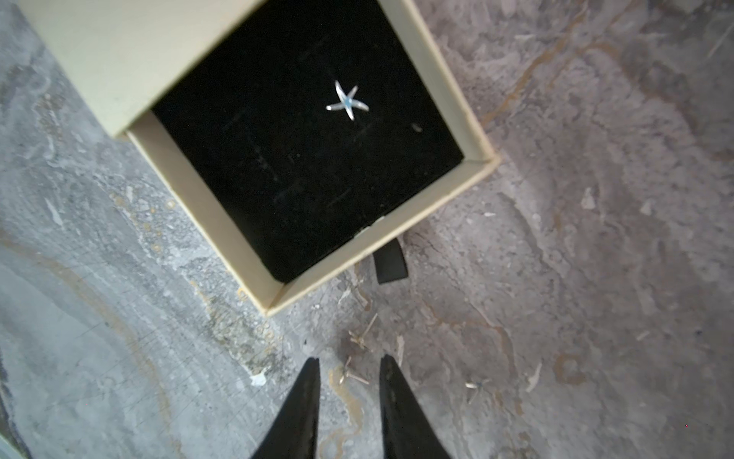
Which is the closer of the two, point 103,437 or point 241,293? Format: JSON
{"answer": "point 241,293"}
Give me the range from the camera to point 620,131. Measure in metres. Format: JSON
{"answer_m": 0.09}
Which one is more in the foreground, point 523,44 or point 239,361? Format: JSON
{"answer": "point 523,44"}
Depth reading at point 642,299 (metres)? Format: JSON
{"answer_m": 0.10}
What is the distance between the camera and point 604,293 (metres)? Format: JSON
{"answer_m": 0.10}
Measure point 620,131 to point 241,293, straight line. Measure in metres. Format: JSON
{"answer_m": 0.15}
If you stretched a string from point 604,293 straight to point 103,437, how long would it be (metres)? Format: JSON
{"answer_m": 0.24}
